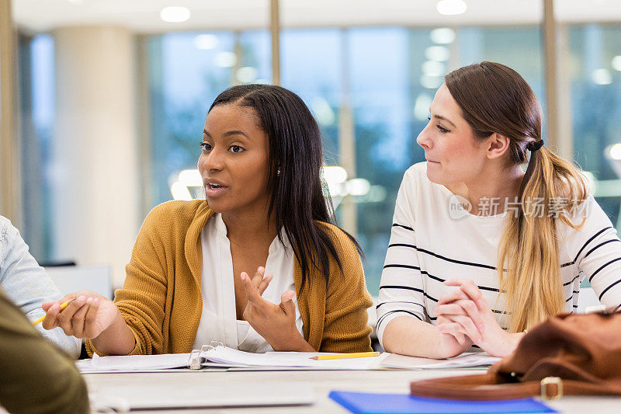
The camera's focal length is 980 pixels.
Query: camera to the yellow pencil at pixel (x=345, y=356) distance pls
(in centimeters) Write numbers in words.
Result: One hundred fifty-nine centimetres
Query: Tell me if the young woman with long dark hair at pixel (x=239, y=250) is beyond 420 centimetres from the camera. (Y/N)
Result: N
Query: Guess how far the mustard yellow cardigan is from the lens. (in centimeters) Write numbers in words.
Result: One hundred eighty-two centimetres
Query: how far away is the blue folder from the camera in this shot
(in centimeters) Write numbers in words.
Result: One hundred twenty-four centimetres
